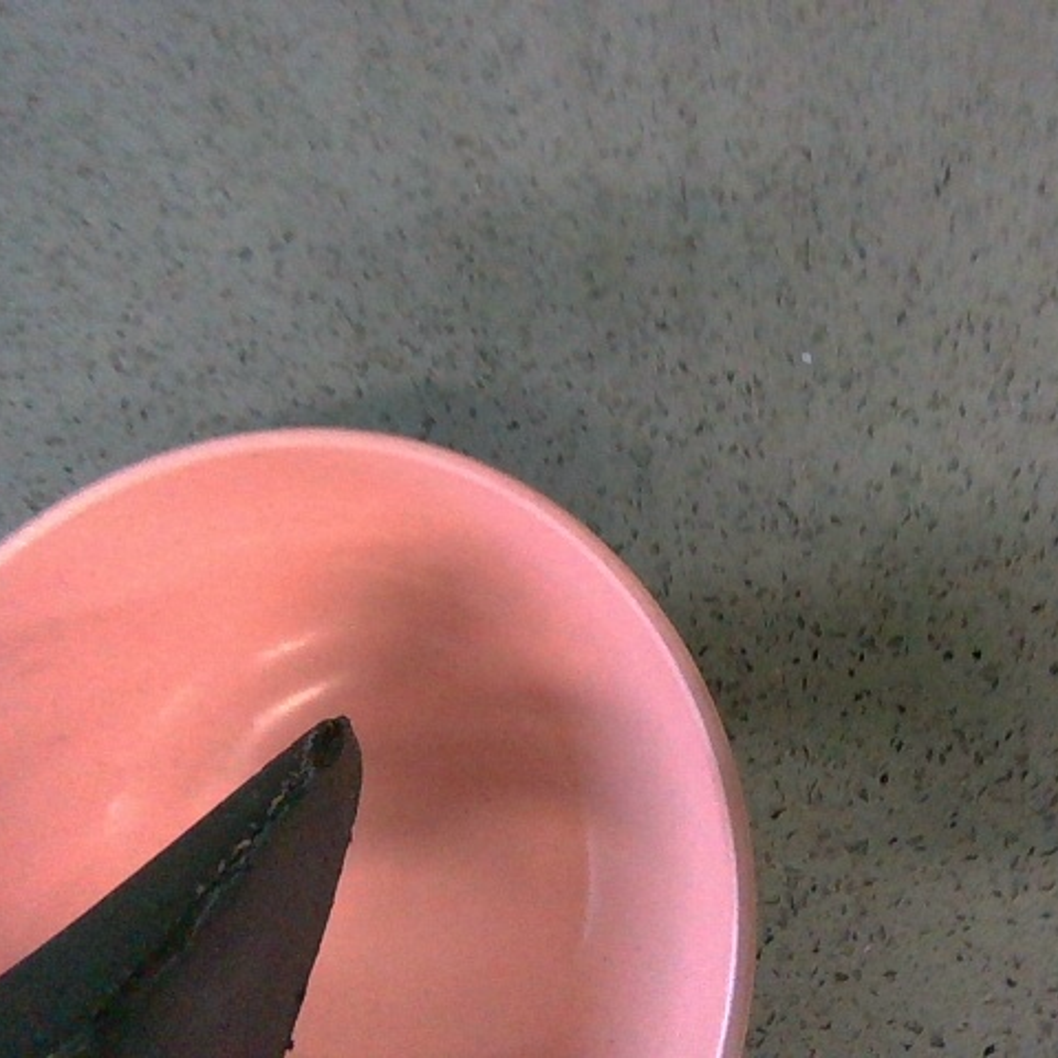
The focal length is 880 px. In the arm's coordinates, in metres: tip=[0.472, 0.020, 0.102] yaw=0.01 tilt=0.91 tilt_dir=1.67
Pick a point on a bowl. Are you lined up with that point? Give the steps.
Bowl: at (543, 898)
Spot straight below the gripper: (688, 753)
Error right in the picture ≈ -0.028 m
Error up in the picture ≈ -0.018 m
Picture right, in the arm's axes = (cos(yaw), sin(yaw)) = (cos(0.01), sin(0.01)) = (1.000, 0.010)
Picture up, in the arm's axes = (-sin(yaw), cos(yaw)) = (-0.010, 1.000)
Move = error right × picture right + error up × picture up = -0.028 × (1.000, 0.010) + (-0.018) × (-0.010, 1.000) = (-0.028, -0.018) m
New position = tip + move = (0.472, 0.020) + (-0.028, -0.018) = (0.444, 0.002) m
Length of the move = √((-0.028)² + (-0.018)²) = 0.033 m
Lined up (within 0.02 m)? 0.033 ≥ 0.02, so no
